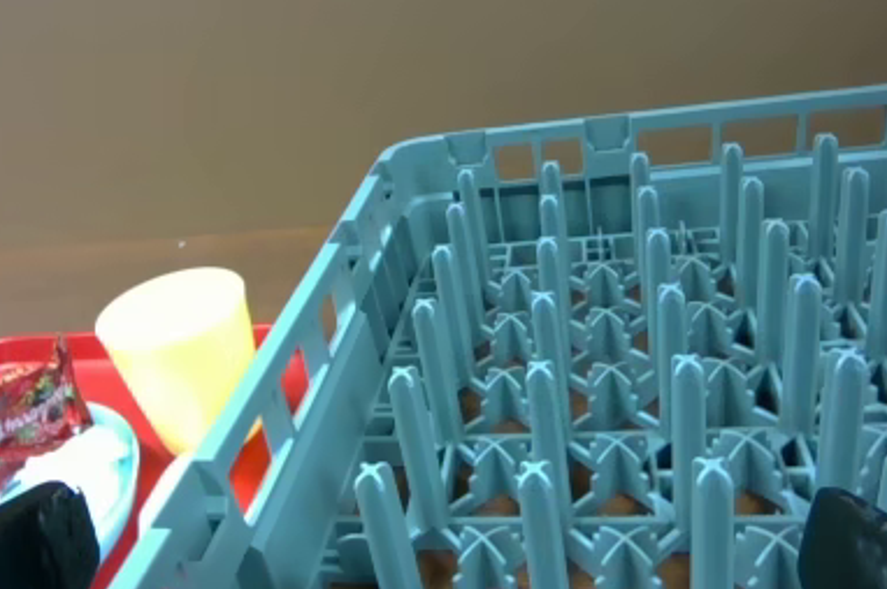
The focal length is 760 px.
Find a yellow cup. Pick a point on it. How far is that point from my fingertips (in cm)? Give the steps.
Where the fingertips would meet: at (439, 522), depth ≈ 9.5 cm
Yellow cup: at (177, 321), depth ≈ 38.1 cm
Ahead = object depth − fingertip depth = 38.1 − 9.5 = 28.6 cm
Right of the fingertips ≈ -13.3 cm
Down from the fingertips ≈ 0.3 cm
Straight-line distance = √(ahead² + right² + down²) = √(28.6² + (-13.3)² + 0.3²) = 31.5 cm
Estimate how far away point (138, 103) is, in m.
0.670
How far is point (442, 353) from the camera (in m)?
0.359
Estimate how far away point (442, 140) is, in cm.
51.8
